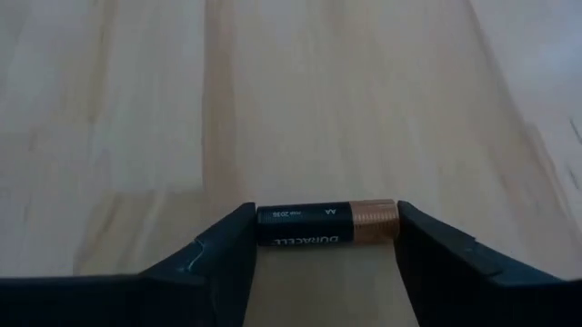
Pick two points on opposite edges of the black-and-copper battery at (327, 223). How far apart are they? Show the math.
True size ≈ 1.3 cm
Opposite edges: (326, 202), (328, 243)
Size in pixels = √((328 − 326)² + (243 − 202)²) = 41 px
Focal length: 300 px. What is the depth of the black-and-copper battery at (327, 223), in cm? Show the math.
Depth = focal length × true size / size in pixels = 300 × 1.3 / 41 = 9.5 cm
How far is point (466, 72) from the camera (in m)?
0.136
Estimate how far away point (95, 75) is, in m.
0.139
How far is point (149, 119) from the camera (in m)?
0.130
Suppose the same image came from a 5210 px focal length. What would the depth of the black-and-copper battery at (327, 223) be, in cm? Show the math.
Depth = focal length × true size / size in pixels = 5210 × 1.3 / 41 = 165.2 cm
